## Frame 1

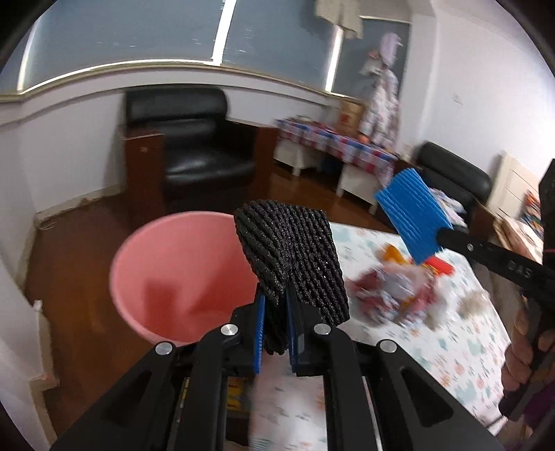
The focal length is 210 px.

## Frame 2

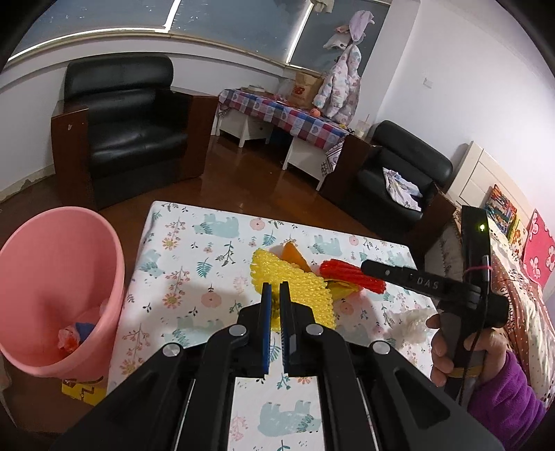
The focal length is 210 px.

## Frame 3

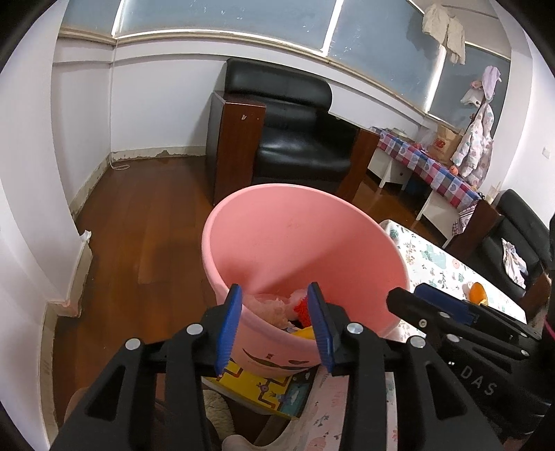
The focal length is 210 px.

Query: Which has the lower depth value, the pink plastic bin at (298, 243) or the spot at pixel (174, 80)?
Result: the pink plastic bin at (298, 243)
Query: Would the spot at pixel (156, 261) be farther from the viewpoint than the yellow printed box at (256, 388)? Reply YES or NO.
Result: YES
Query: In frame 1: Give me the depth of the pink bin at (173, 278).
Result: 0.334 meters
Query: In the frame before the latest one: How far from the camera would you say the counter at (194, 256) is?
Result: 0.255 meters
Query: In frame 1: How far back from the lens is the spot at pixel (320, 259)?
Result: 0.133 meters
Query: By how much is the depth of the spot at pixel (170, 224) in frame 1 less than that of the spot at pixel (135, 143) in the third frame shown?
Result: 0.958 meters
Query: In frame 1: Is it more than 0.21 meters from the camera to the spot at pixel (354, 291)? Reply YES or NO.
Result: YES
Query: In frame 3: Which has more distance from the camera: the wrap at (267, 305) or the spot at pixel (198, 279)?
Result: the spot at pixel (198, 279)
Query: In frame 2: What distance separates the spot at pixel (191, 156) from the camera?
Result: 1.103 meters
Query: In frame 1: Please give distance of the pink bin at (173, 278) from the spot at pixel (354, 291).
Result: 0.290 meters
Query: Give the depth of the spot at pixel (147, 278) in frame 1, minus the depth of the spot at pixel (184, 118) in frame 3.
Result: -1.024 meters
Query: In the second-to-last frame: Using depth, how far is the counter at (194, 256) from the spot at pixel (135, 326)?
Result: 0.117 meters
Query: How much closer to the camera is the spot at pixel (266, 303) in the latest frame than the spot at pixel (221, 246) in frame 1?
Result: 0.045 meters
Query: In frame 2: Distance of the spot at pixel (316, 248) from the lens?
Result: 0.341 meters
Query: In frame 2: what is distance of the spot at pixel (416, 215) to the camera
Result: 1.144 meters
